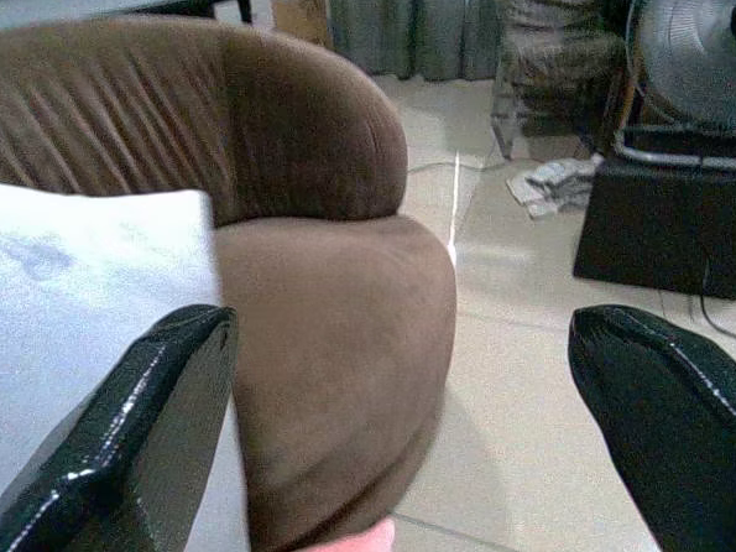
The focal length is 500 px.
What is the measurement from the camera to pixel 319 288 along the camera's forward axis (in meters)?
0.695

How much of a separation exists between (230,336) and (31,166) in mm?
786

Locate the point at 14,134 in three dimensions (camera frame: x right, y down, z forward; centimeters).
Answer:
(-50.0, -20.0, 71.0)

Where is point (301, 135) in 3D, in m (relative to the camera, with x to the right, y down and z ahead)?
(-0.115, -0.240, 0.861)

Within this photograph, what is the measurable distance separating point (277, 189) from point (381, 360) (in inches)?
16.82

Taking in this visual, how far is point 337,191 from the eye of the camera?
0.883m

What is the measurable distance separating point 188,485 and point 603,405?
2.91 inches

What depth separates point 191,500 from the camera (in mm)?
79

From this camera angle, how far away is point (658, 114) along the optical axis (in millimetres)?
1151

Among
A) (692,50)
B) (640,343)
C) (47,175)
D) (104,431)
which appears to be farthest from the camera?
(692,50)

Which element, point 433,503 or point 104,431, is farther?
point 433,503

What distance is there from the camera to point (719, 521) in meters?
0.067

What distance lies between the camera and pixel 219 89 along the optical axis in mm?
860

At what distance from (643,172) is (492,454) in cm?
68.6

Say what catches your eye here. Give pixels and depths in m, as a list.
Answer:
- sofa (328, 311): 0.657 m

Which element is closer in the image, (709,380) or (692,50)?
(709,380)

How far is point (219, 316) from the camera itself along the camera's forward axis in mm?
93

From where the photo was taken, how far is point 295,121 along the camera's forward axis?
856 millimetres
